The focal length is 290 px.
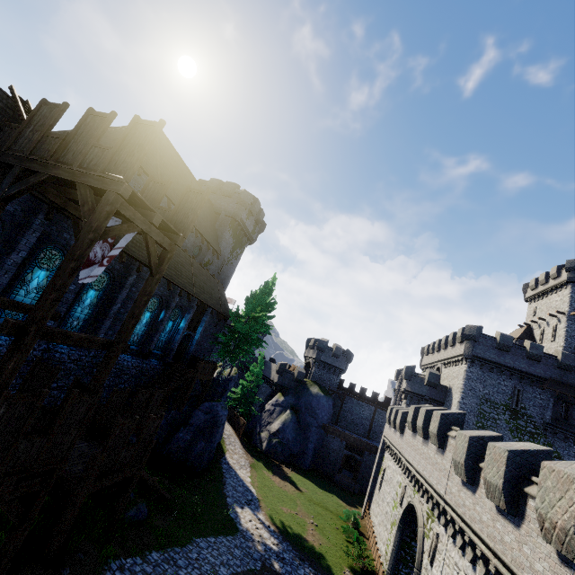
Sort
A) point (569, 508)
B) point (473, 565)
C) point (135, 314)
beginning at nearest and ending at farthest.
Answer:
point (569, 508) < point (135, 314) < point (473, 565)

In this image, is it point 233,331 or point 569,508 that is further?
point 233,331

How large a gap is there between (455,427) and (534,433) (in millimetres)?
24157

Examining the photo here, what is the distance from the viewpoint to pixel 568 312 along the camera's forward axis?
38375 mm

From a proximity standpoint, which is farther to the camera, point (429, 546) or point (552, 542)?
point (429, 546)

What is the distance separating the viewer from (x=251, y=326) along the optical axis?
2969cm

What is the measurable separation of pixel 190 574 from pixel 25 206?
703 inches

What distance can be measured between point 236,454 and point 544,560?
1188 inches

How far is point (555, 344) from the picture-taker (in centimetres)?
3859

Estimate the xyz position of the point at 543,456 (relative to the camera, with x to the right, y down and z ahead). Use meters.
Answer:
(8.12, 5.38, 9.13)

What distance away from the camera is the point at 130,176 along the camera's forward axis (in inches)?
312

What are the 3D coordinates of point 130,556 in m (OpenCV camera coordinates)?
(-6.62, 11.36, 12.14)

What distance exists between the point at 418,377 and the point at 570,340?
1974cm

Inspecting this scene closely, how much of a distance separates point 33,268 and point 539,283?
2382 inches

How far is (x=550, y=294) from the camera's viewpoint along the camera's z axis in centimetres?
4294

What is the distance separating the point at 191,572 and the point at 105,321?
13.4 m

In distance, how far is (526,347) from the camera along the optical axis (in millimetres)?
32531

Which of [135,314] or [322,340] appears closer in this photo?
[135,314]

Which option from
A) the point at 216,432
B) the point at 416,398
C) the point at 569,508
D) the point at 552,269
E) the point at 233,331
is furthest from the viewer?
the point at 552,269

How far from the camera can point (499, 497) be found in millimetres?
9188

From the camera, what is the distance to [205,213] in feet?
100

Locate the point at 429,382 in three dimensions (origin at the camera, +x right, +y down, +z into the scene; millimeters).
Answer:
(18165, 12168, 36906)

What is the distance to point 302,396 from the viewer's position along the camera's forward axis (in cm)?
4328
